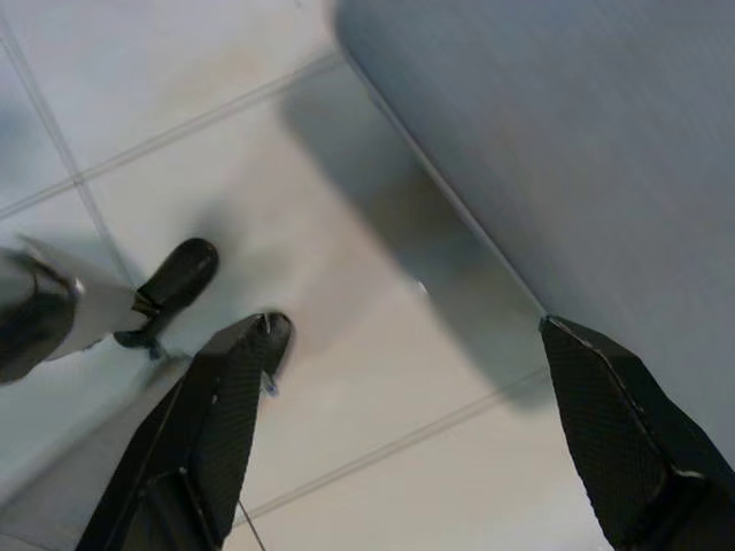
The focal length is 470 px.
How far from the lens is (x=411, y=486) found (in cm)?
68.6

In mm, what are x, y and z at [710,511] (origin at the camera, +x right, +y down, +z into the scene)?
(51, 36, 69)

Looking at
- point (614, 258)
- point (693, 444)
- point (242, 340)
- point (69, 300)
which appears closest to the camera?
point (693, 444)

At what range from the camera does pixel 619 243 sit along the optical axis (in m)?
0.287

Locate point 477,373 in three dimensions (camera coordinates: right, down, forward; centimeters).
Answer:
(16.3, 15.7, 70.0)

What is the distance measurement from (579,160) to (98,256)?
637 millimetres

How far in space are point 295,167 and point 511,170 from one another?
16.73 inches

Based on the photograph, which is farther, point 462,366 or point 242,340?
point 462,366

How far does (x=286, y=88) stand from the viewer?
670mm

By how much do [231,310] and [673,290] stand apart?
0.544 metres

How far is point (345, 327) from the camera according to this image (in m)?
0.680

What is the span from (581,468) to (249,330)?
74mm

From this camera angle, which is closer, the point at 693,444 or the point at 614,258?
the point at 693,444

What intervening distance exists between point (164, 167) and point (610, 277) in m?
0.597

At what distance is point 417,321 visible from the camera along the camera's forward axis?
2.263ft

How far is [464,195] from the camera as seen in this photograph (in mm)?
344

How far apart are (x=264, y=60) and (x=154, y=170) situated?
224 mm

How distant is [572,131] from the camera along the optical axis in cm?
28.3

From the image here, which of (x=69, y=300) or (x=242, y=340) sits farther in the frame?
(x=69, y=300)

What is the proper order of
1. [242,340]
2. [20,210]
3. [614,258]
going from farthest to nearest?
1. [20,210]
2. [614,258]
3. [242,340]

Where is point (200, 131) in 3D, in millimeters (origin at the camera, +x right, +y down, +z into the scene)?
(-242, -199, 665)

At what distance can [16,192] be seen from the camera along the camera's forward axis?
65.3cm

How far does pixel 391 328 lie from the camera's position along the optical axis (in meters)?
0.686
